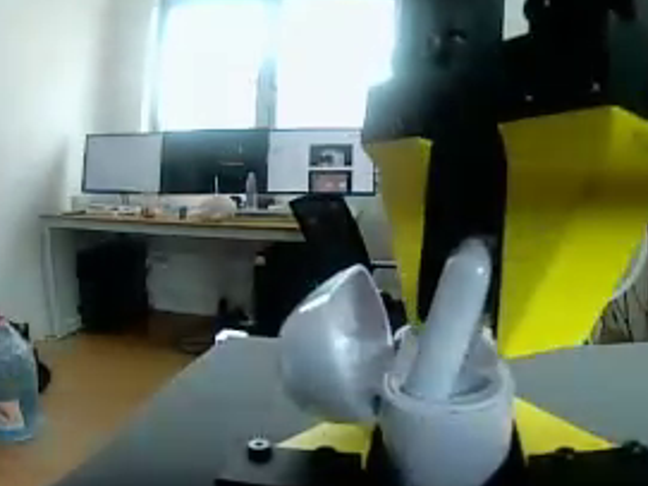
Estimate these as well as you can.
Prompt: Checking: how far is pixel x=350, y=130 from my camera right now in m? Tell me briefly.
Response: Pixel x=350, y=130 has a depth from the camera of 2.54 meters.

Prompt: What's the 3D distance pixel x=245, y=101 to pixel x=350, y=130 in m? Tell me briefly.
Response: The 3D distance between pixel x=245, y=101 and pixel x=350, y=130 comes to 0.85 meters.

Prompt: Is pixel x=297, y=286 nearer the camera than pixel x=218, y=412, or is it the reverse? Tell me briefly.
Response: Looking at pixel x=297, y=286 and pixel x=218, y=412, what sits nearer the lens is pixel x=218, y=412.

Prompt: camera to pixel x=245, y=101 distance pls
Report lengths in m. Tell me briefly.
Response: Pixel x=245, y=101 has a depth from the camera of 3.02 meters.

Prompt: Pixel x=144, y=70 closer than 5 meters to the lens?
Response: yes

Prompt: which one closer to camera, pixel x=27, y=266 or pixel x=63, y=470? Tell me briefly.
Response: Out of pixel x=27, y=266 and pixel x=63, y=470, closest to the camera is pixel x=63, y=470.

